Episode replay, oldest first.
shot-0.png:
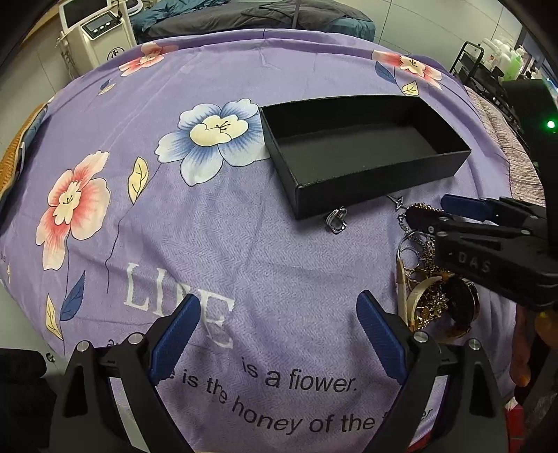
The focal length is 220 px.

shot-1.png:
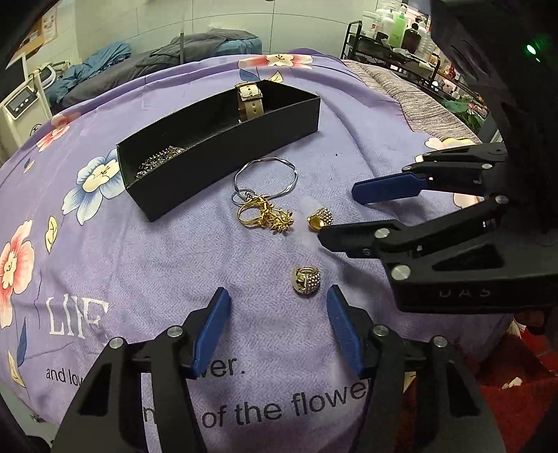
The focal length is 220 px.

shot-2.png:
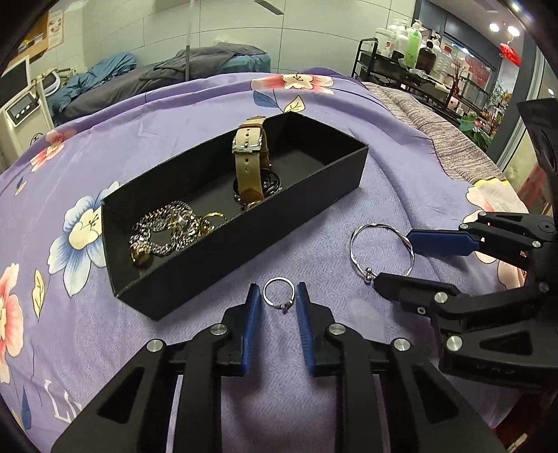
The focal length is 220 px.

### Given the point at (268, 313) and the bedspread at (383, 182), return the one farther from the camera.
The bedspread at (383, 182) is deeper.

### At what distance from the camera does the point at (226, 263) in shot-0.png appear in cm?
Depth: 14.4 centimetres.

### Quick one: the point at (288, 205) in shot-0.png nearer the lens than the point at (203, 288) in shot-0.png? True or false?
False.

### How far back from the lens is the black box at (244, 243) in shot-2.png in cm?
I'd estimate 12.1 centimetres.

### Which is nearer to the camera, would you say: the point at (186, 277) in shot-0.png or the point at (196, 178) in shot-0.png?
The point at (186, 277) in shot-0.png is nearer.

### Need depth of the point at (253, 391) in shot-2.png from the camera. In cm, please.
The camera is 8.9 centimetres from the point at (253, 391) in shot-2.png.

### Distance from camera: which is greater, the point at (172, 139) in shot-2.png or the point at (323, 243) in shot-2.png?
The point at (172, 139) in shot-2.png.

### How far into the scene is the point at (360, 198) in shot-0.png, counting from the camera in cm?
It's roughly 15.6 centimetres from the lens.

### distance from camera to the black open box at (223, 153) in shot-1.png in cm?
15.8 centimetres, roughly.

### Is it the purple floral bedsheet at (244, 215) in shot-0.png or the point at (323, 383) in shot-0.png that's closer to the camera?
The point at (323, 383) in shot-0.png is closer to the camera.

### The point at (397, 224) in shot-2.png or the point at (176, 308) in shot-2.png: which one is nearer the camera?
The point at (176, 308) in shot-2.png.

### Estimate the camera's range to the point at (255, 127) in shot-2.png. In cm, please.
I'd estimate 13.2 centimetres.

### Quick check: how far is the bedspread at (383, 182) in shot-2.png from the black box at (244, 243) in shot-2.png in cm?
Around 14.3 centimetres, point to point.

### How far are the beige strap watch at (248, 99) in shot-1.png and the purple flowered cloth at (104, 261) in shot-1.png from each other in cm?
About 18.6 centimetres.

